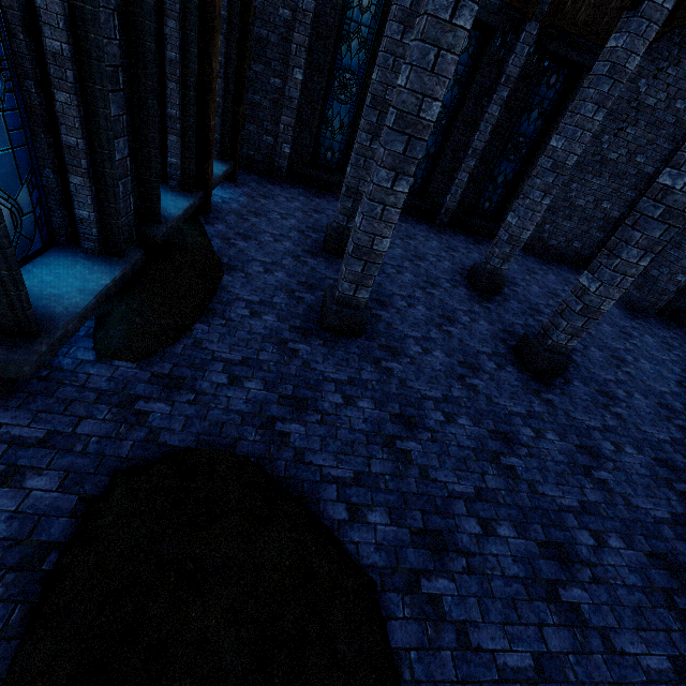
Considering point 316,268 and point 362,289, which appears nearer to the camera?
point 362,289

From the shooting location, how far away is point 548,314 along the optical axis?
9.05 metres

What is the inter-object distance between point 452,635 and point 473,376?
148 inches

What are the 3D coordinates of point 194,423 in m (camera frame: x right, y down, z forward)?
(-1.60, 0.87, 3.70)

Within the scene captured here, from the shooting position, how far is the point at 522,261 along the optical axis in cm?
1234

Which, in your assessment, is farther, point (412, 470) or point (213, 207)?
point (213, 207)

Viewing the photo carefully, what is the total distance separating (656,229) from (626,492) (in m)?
3.73

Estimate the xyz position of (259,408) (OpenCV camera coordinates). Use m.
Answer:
(-0.99, 0.79, 4.09)

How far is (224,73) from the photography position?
806cm

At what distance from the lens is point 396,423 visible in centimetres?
453

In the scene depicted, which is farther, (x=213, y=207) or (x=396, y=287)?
(x=213, y=207)

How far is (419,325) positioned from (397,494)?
369 centimetres

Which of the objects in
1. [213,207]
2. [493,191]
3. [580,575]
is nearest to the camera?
[580,575]

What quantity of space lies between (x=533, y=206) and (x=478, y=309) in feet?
8.27

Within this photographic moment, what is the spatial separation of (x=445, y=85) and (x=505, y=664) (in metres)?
5.55

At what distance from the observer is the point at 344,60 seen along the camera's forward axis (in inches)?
395

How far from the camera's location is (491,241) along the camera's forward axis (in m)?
13.2

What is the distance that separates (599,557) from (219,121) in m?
11.0

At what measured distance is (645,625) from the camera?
3402 mm

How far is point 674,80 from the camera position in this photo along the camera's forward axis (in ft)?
33.5

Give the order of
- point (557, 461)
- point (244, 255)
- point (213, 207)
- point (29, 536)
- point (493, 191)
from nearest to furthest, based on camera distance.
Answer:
point (29, 536) → point (557, 461) → point (244, 255) → point (213, 207) → point (493, 191)

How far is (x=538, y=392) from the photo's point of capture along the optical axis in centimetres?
606

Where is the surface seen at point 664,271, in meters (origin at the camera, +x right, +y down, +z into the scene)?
(10.05, -2.23, 10.73)
